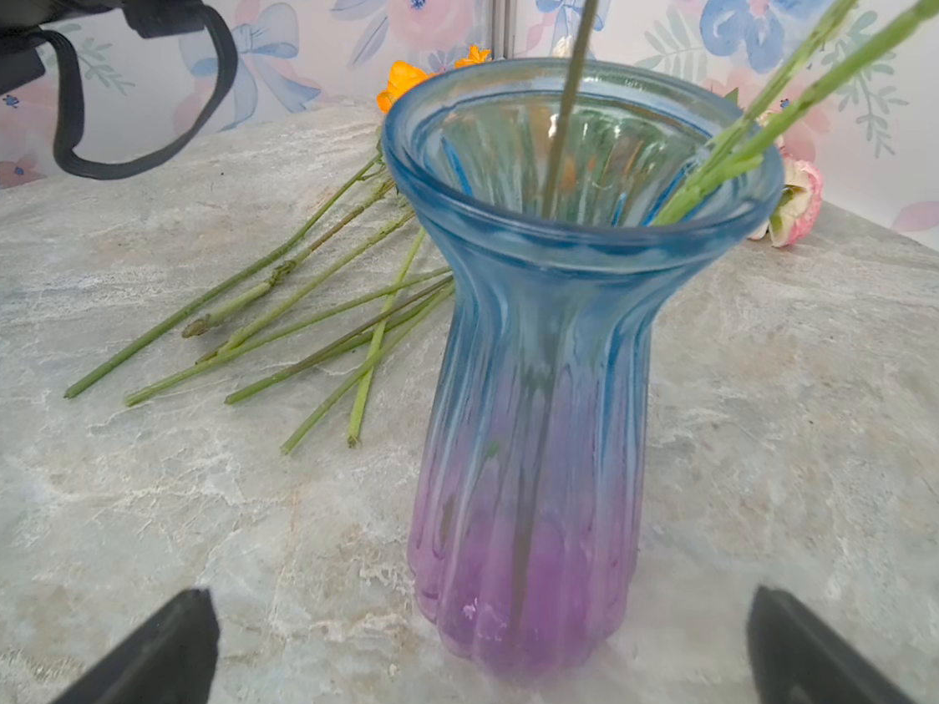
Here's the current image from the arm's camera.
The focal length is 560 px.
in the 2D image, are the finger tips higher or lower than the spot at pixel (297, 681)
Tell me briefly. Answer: The finger tips are higher in the 2D image.
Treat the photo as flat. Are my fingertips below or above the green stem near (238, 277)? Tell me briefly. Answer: The fingertips appear below the green stem near (238, 277) in the photo.
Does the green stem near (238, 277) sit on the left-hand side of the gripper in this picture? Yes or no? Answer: yes
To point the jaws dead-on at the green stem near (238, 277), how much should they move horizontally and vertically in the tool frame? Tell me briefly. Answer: Move the gripper 7.5 in left and 4.0 in down.
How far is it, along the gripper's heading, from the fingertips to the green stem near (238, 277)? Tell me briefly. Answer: 13.9 in ahead.
